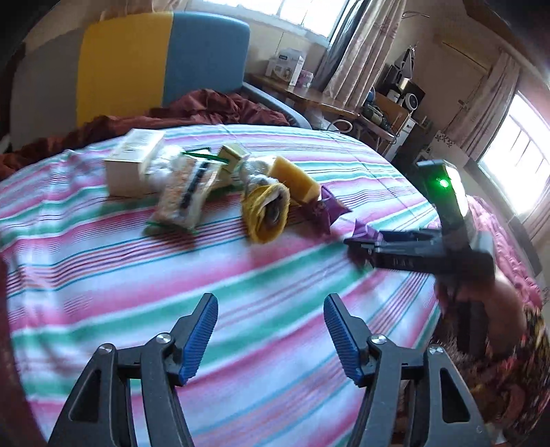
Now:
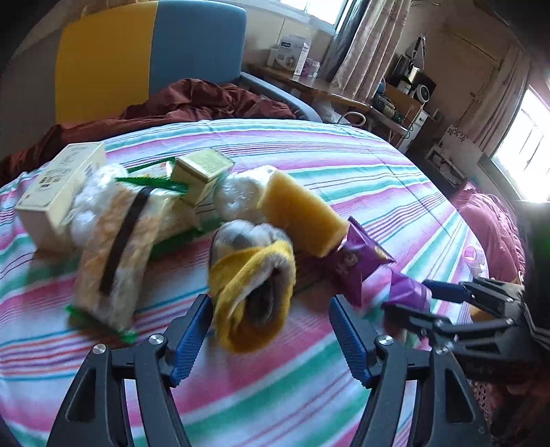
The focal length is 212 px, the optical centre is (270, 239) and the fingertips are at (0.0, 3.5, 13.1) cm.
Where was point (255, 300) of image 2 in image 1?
[270, 208]
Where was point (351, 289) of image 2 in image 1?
[322, 223]
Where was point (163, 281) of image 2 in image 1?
[212, 212]
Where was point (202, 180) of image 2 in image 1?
[237, 158]
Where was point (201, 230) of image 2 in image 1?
[235, 187]
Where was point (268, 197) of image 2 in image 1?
[274, 170]
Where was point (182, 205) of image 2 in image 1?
[223, 172]
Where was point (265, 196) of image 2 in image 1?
[272, 169]
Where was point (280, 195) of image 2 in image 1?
[280, 168]
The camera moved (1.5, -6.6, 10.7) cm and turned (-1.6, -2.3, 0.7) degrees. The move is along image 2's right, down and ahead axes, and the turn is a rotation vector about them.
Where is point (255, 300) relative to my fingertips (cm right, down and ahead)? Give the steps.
In image 1: (270, 208)
Lens distortion: small
Corrected for the turn = (270, 208) rotated by (1.6, 2.3, -0.7) degrees = (278, 202)
Disparity in y = 202 - 300 = -98 px
Pixels from centre = 202 - 239 = -37 px
Depth = (focal length * move down - pixels from centre * move ahead) / disparity = (212 * (-6.6) - (-37) * 10.7) / (-98) = (-1399.2 - (-395.9)) / (-98) = -1003.3 / (-98) = 10.2 cm
Right of the camera = (x - centre x) * depth / focal length = (255 - 270) * 10.2 / 212 = -0.7 cm
Down from the camera = (y - centre y) * depth / focal length = (300 - 239) * 10.2 / 212 = 2.9 cm
From the fingertips = (right, down, depth) - fingertips = (-0.7, 2.9, 10.2) - (0.0, 3.5, 13.1) = (-0.7, -0.6, -2.9) cm
Would the fingertips close on that exact spot? maybe
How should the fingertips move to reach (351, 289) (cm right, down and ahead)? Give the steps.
In image 1: (322, 223)
Lens distortion: small
Corrected for the turn = (322, 223) rotated by (1.6, 2.3, -0.7) degrees = (331, 216)
Disparity in y = 216 - 289 = -73 px
Pixels from centre = 216 - 239 = -23 px
Depth = (focal length * move down - pixels from centre * move ahead) / disparity = (212 * (-6.6) - (-23) * 10.7) / (-73) = (-1399.2 - (-246.1)) / (-73) = -1153.1 / (-73) = 15.8 cm
Right of the camera: about 6.5 cm
Down from the camera: about 4.0 cm
From the fingertips = (right, down, depth) - fingertips = (6.5, 4.0, 15.8) - (0.0, 3.5, 13.1) = (6.5, 0.5, 2.7) cm
Would the fingertips close on that exact spot? no
